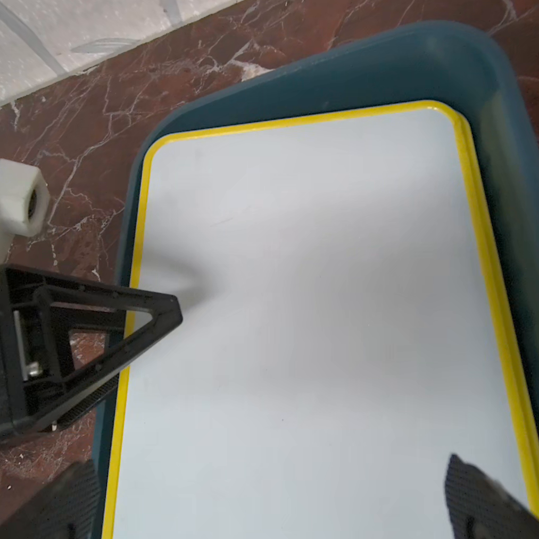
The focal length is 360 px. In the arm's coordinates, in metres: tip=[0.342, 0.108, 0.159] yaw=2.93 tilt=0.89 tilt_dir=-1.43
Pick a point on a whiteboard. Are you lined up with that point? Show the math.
Whiteboard: at (335, 370)
Going straight down, the gripper lands at: (352, 448)
Gap right in the picture: about -0.006 m
Gap up in the picture: about 0.039 m
Picture right, in the arm's axes = (cos(yaw), sin(yaw)) = (cos(2.93), sin(2.93)) = (-0.978, 0.210)
Picture up, in the arm's axes = (-sin(yaw), cos(yaw)) = (-0.210, -0.978)
Move = gap right * picture right + gap up * picture up = -0.006 * (-0.978, 0.210) + 0.039 * (-0.210, -0.978) = (-0.002, -0.039) m
Target = tip + move = (0.342, 0.108) + (-0.002, -0.039) = (0.340, 0.069) m
Distance to move = sqrt((-0.002)^2 + (-0.039)^2) = 0.039 m
Lined up (within 0.02 m)? 0.039 >= 0.02, so no
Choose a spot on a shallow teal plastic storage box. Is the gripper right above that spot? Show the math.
Shallow teal plastic storage box: at (441, 61)
Going straight down, the gripper lands at: (352, 448)
Gap right in the picture: about 0.073 m
Gap up in the picture: about 0.203 m
Picture right, in the arm's axes = (cos(yaw), sin(yaw)) = (cos(2.93), sin(2.93)) = (-0.978, 0.210)
Picture up, in the arm's axes = (-sin(yaw), cos(yaw)) = (-0.210, -0.978)
Move = gap right * picture right + gap up * picture up = 0.073 * (-0.978, 0.210) + 0.203 * (-0.210, -0.978) = (-0.114, -0.183) m
Target = tip + move = (0.342, 0.108) + (-0.114, -0.183) = (0.228, -0.075) m
Distance to move = sqrt((-0.114)^2 + (-0.183)^2) = 0.216 m
Lined up (within 0.02 m)? 0.216 >= 0.02, so no
